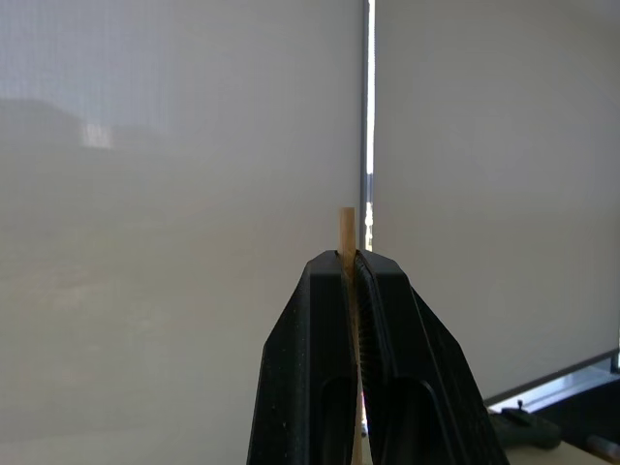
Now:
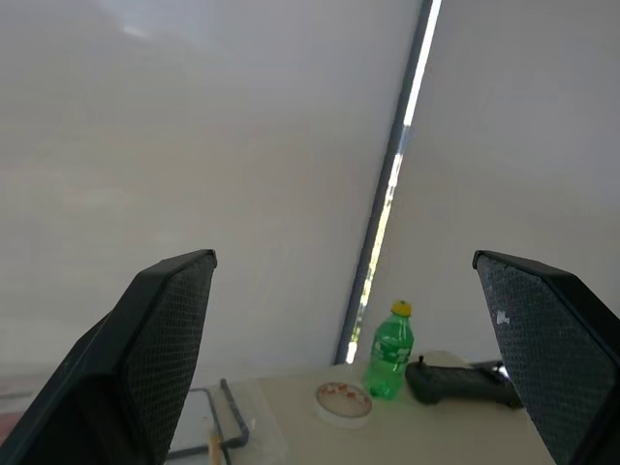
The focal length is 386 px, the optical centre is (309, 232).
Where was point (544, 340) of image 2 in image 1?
on the gripper
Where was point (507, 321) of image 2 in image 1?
on the gripper
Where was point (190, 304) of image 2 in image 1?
on the gripper
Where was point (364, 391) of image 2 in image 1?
out of view
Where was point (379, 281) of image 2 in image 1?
hidden
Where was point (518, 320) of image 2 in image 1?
on the gripper
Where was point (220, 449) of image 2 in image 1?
out of view
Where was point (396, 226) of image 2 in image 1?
hidden
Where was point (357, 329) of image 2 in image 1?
hidden
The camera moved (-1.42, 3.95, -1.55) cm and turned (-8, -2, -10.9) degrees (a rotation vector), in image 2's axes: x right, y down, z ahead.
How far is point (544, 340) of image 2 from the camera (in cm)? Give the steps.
In image 1: it moves with the camera, so can't triangulate
Depth ≈ 7.5 cm
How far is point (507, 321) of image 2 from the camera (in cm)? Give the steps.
In image 1: it moves with the camera, so can't triangulate
Depth ≈ 8.9 cm
